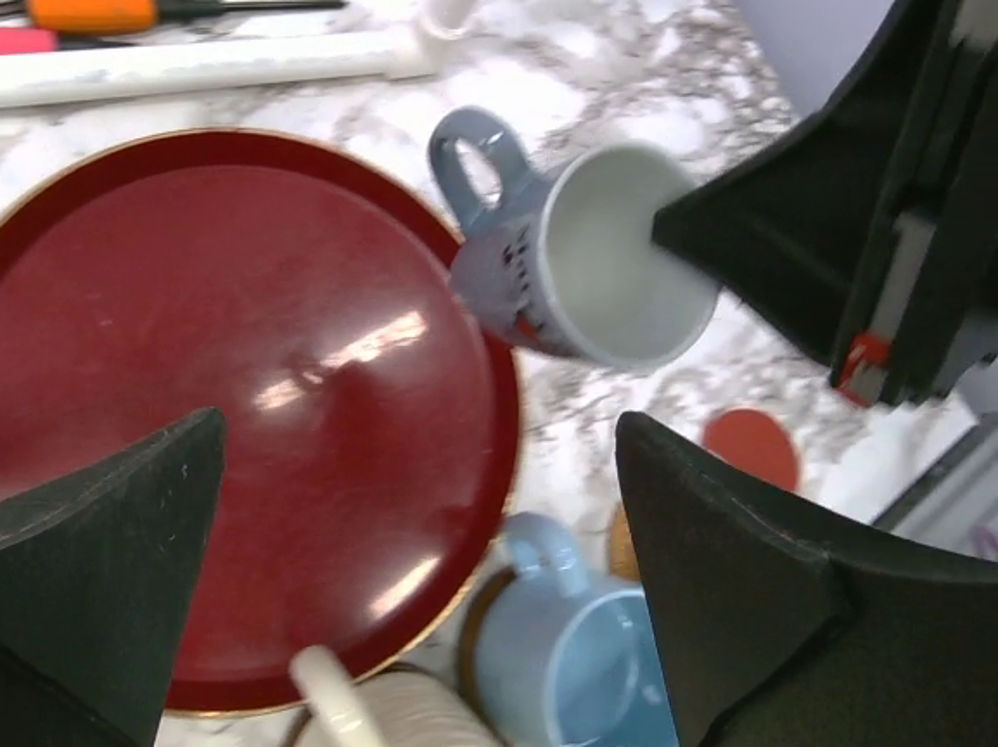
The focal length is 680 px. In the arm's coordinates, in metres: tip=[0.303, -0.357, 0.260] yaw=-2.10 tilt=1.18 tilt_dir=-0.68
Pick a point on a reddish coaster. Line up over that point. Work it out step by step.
Reddish coaster: at (749, 440)
Going straight down, the gripper lands at: (286, 490)
Offset right in the image ≈ 0.319 m
Offset up in the image ≈ 0.042 m
Image right, in the arm's axes = (cos(yaw), sin(yaw)) = (cos(-2.10), sin(-2.10)) = (-0.505, -0.863)
Image up, in the arm's axes = (-sin(yaw), cos(yaw)) = (0.863, -0.505)
Move = offset right · image right + offset up · image up = 0.319 · (-0.505, -0.863) + 0.042 · (0.863, -0.505) = (-0.125, -0.297) m
New position = tip + move = (0.303, -0.357) + (-0.125, -0.297) = (0.178, -0.654) m
Distance to move = √((-0.125)² + (-0.297)²) = 0.322 m
Lined up before the move (within 0.02 m)? 0.322 ≥ 0.02, so no
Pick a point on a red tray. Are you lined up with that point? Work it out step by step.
Red tray: at (255, 275)
Going straight down, the gripper lands at: (286, 490)
Offset right in the image ≈ -0.026 m
Offset up in the image ≈ 0.119 m
Image right, in the arm's axes = (cos(yaw), sin(yaw)) = (cos(-2.10), sin(-2.10)) = (-0.505, -0.863)
Image up, in the arm's axes = (-sin(yaw), cos(yaw)) = (0.863, -0.505)
Move = offset right · image right + offset up · image up = -0.026 · (-0.505, -0.863) + 0.119 · (0.863, -0.505) = (0.116, -0.038) m
New position = tip + move = (0.303, -0.357) + (0.116, -0.038) = (0.419, -0.395) m
Distance to move = √(0.116² + (-0.038)²) = 0.122 m
Lined up (within 0.02 m)? 0.122 ≥ 0.02, so no
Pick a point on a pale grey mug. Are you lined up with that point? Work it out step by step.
Pale grey mug: at (604, 310)
Going straight down, the gripper lands at: (286, 490)
Offset right in the image ≈ 0.078 m
Offset up in the image ≈ 0.050 m
Image right, in the arm's axes = (cos(yaw), sin(yaw)) = (cos(-2.10), sin(-2.10)) = (-0.505, -0.863)
Image up, in the arm's axes = (-sin(yaw), cos(yaw)) = (0.863, -0.505)
Move = offset right · image right + offset up · image up = 0.078 · (-0.505, -0.863) + 0.050 · (0.863, -0.505) = (0.004, -0.093) m
New position = tip + move = (0.303, -0.357) + (0.004, -0.093) = (0.307, -0.450) m
Distance to move = √(0.004² + (-0.093)²) = 0.093 m
Lined up (within 0.02 m)? 0.093 ≥ 0.02, so no
